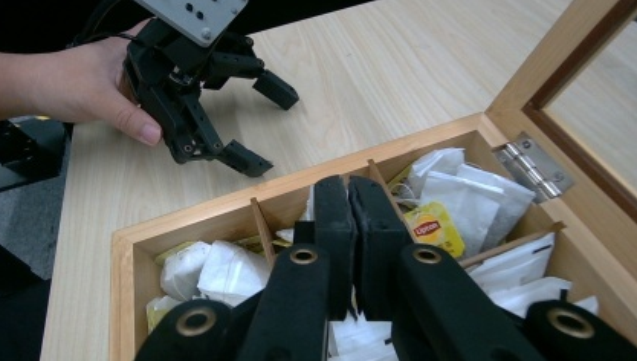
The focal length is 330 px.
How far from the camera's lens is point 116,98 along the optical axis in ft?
0.781

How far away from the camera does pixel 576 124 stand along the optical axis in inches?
11.31

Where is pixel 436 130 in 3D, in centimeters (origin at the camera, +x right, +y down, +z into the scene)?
(7.1, -3.0, 20.0)

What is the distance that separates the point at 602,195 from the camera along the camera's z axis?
0.509 feet

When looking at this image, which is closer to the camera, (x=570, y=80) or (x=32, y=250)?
(x=570, y=80)

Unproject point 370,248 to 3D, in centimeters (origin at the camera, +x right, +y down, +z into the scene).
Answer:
(1.2, 1.6, 7.7)

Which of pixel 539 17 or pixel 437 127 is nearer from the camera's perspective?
pixel 437 127

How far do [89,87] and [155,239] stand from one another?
0.136 m

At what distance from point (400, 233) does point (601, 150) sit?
0.289 meters

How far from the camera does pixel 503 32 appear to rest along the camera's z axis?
36.5 centimetres

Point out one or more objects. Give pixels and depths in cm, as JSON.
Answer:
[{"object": "yellow Lipton tag", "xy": [436, 227], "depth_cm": 17.8}]

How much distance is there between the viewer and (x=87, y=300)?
9.26 inches

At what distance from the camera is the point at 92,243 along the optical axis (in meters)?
0.260

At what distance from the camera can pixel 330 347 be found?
0.497ft

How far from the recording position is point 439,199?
0.181m

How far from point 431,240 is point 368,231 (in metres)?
0.114

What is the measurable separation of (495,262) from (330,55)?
0.284 metres

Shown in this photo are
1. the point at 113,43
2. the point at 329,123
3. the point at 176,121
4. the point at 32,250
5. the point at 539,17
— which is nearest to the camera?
the point at 176,121
